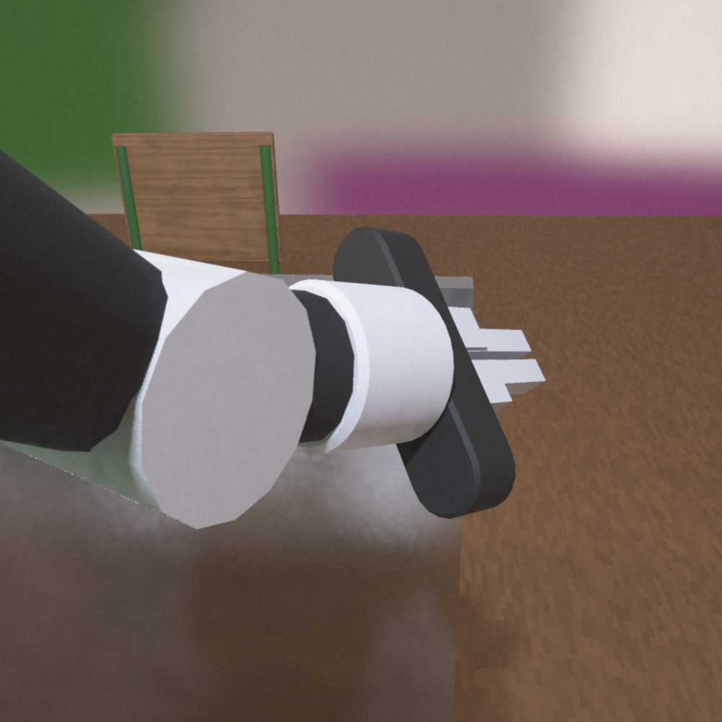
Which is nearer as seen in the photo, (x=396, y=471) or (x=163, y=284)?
(x=163, y=284)

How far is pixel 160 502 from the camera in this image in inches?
7.80

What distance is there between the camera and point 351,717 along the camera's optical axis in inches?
22.17

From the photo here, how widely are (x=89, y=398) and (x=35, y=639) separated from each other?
0.484m

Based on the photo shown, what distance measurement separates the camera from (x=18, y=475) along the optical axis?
49.2 centimetres

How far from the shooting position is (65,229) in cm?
15.1

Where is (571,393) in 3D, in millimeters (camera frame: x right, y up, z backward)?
(677, -106, -2292)

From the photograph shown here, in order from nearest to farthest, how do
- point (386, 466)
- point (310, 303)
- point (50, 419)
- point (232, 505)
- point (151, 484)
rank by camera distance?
point (50, 419) < point (151, 484) < point (232, 505) < point (310, 303) < point (386, 466)

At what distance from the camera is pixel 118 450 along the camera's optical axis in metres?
0.193

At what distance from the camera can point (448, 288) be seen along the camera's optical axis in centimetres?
40.1

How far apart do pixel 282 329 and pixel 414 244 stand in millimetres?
139

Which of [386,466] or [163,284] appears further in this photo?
[386,466]

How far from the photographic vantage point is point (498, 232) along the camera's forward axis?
4.016 meters

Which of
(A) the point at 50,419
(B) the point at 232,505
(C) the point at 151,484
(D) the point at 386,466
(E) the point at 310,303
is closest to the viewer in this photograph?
(A) the point at 50,419

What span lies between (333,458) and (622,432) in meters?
1.802

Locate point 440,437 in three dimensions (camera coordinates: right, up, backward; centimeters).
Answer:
(3.4, -3.3, -31.0)

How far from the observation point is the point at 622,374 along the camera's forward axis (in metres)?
2.407

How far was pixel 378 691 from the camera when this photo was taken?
0.547 m

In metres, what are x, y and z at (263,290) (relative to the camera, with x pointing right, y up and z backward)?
(-0.030, 0.021, -0.218)

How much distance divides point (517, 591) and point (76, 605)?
1156 millimetres

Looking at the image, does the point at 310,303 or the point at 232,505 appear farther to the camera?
the point at 310,303

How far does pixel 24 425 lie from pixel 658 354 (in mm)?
2637

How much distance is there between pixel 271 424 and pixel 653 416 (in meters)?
2.130
